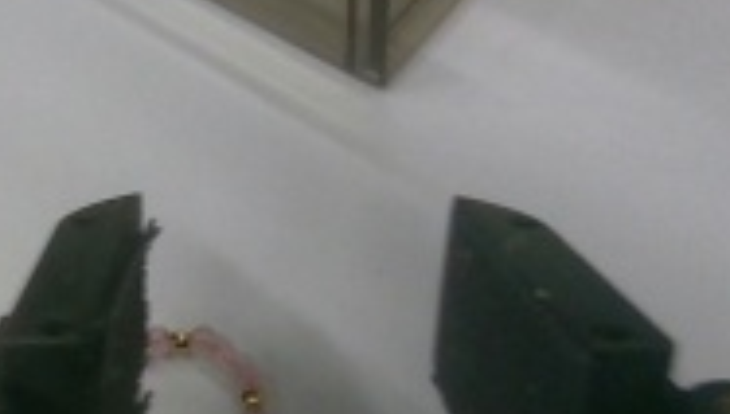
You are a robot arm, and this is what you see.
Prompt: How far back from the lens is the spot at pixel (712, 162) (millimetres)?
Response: 153 millimeters

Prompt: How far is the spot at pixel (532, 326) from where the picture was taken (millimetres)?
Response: 80 millimeters

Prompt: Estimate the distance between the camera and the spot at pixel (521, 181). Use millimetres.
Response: 149 millimeters

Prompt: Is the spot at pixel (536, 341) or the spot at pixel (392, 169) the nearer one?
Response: the spot at pixel (536, 341)

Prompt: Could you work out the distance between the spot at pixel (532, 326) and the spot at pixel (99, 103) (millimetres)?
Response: 103 millimeters

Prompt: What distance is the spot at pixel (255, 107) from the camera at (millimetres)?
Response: 155 millimeters

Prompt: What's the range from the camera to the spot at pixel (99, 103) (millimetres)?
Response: 154 millimeters

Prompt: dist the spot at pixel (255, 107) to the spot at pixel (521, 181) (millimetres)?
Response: 48 millimeters

